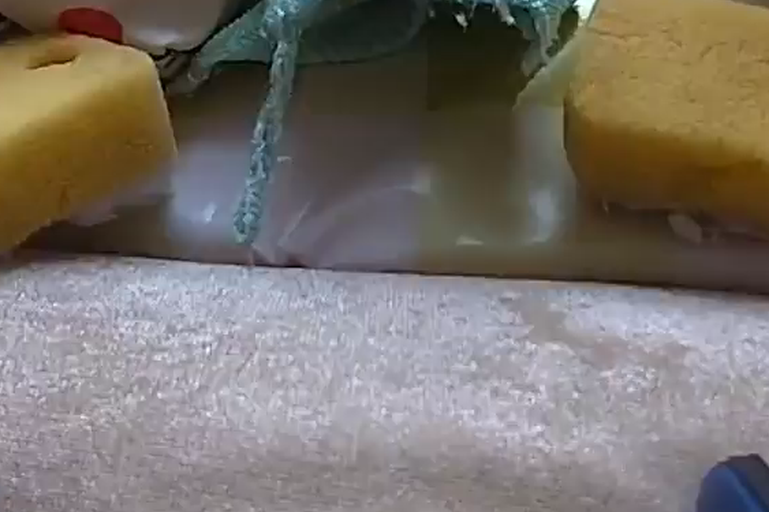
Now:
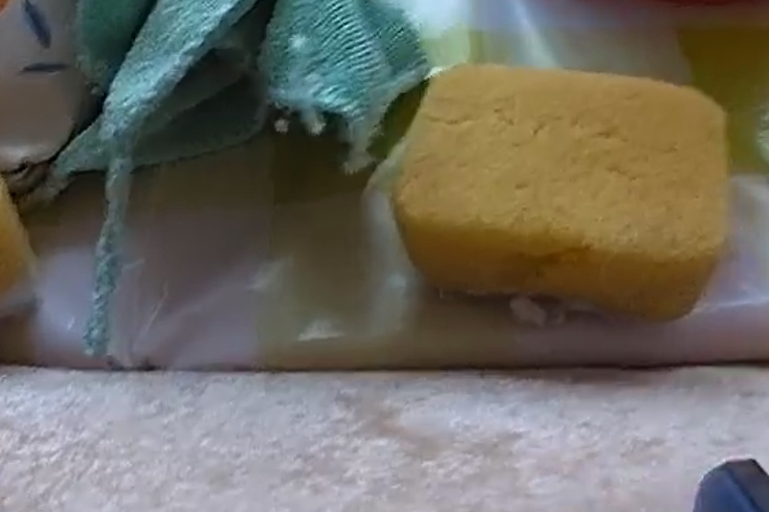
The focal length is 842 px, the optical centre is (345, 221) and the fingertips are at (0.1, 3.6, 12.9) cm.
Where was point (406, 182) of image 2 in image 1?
[582, 87]
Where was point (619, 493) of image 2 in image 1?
out of view
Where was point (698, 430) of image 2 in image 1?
out of view
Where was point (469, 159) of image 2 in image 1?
[640, 72]
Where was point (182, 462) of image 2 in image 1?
[350, 358]
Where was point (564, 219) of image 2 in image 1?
[737, 134]
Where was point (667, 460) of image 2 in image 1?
out of view
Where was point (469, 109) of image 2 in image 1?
[636, 27]
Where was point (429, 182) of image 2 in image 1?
[604, 90]
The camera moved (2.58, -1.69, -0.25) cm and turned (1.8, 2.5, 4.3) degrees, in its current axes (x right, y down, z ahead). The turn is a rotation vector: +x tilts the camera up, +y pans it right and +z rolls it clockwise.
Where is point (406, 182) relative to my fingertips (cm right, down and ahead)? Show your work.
Match in image 1: (582, 87)
Lens distortion: small
Without the rotation = (582, 87) rotated by (-1.8, -2.5, -4.3) degrees = (532, 100)
Parallax in x = 532 − 406 = 126 px
Pixels from centre = 532 − 345 = 187 px
Depth = (focal length × move right − pixels from centre × move ahead) ÷ parallax = (842 × 2.58 − 187 × (-0.25)) ÷ 126 = (2172.36 − (-46.75)) ÷ 126 = 2219.11 ÷ 126 = 17.6 cm
Right of the camera = (x − centre x) × depth ÷ focal length = (406 − 345) × 17.6 ÷ 842 = 1.3 cm
Down from the camera = (y − centre y) × depth ÷ focal length = (182 − 221) × 17.6 ÷ 842 = -0.8 cm
Offset = (right, down, depth) − fingertips = (1.3, -0.8, 17.6) − (0.1, 3.6, 12.9) = (1.2, -4.4, 4.7) cm
If I closed now, would that point be between the fingertips? no
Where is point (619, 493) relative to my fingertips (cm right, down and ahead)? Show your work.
Match in image 1: out of view, so can't triangulate
Depth by eye ≈ 12.8 cm
Right of the camera ≈ 4.5 cm
Down from the camera ≈ 4.5 cm
Offset = (right, down, depth) − fingertips = (4.5, 4.5, 12.8) − (0.1, 3.6, 12.9) = (4.4, 0.9, -0.1) cm
If I closed now, would that point be between the fingertips? maybe
